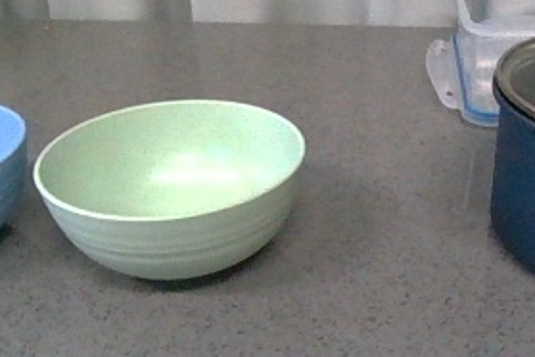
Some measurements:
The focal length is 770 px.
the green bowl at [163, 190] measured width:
0.124m
